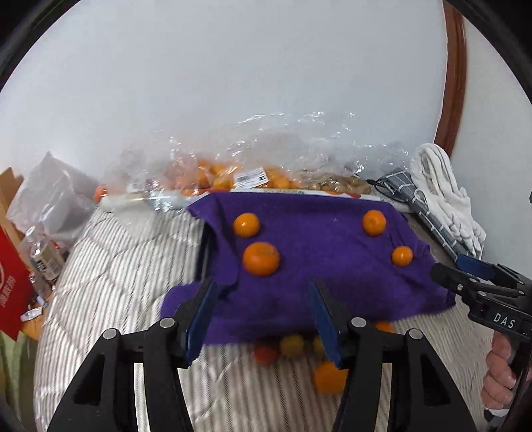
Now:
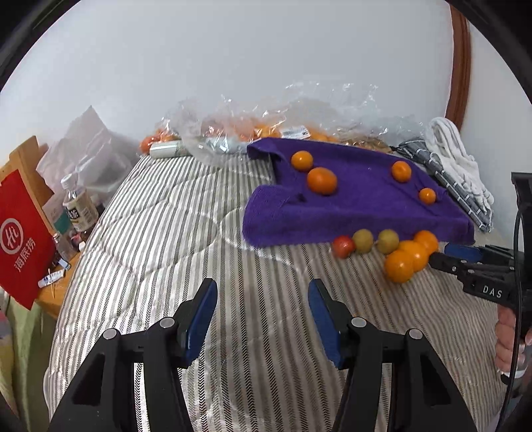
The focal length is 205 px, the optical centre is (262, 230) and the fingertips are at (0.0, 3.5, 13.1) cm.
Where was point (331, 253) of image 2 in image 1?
[253, 357]
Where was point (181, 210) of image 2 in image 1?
[117, 289]
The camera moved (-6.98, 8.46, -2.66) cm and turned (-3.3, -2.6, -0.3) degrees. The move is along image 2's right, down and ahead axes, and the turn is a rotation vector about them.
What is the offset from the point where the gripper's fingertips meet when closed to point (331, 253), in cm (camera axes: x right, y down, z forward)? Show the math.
In image 1: (253, 357)
Lens distortion: too large to triangulate
Depth ≈ 19.7 cm
Right of the camera ≈ 6.9 cm
Down from the camera ≈ 2.3 cm
Offset = (right, down, depth) − fingertips = (6.9, 2.3, 19.7) − (0.0, 3.5, 13.1) = (6.9, -1.2, 6.6) cm
Is that point where the fingertips would close? no
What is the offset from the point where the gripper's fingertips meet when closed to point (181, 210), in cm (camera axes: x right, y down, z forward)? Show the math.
In image 1: (117, 289)
Lens distortion: too large to triangulate
Depth ≈ 23.5 cm
Right of the camera ≈ -9.9 cm
Down from the camera ≈ -2.4 cm
Offset = (right, down, depth) − fingertips = (-9.9, -2.4, 23.5) − (0.0, 3.5, 13.1) = (-9.9, -5.9, 10.4) cm
Is that point where the fingertips would close? no
